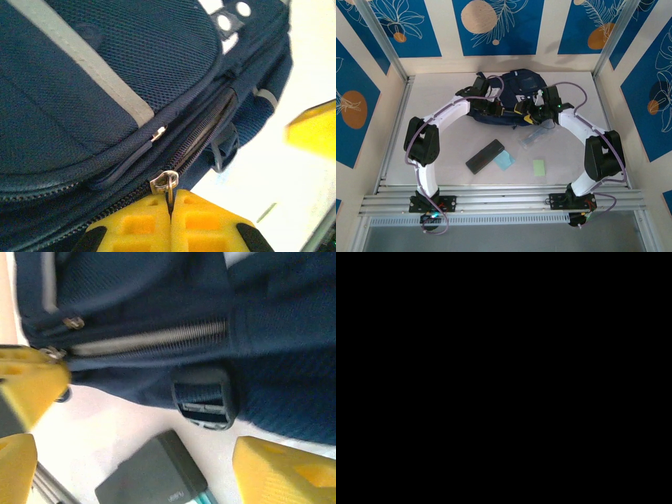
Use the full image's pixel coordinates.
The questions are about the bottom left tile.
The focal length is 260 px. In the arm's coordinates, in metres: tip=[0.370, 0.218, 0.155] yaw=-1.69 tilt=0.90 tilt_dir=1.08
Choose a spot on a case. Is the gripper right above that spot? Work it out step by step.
Case: pixel (152, 480)
Spot straight below the gripper: (229, 405)
Offset right in the picture ≈ -0.108 m
Offset up in the picture ≈ -0.131 m
Picture right, in the arm's axes = (cos(yaw), sin(yaw)) = (cos(-1.69), sin(-1.69)) = (-0.119, -0.993)
Picture up, in the arm's axes = (-sin(yaw), cos(yaw)) = (0.993, -0.119)
Move = offset right * picture right + offset up * picture up = -0.108 * (-0.119, -0.993) + (-0.131) * (0.993, -0.119) = (-0.117, 0.123) m
Goal = tip + move = (0.370, 0.218) + (-0.117, 0.123) = (0.253, 0.341) m
Length of the move = sqrt((-0.117)^2 + 0.123^2) = 0.170 m
Lined up (within 0.02 m)? 0.170 >= 0.02, so no
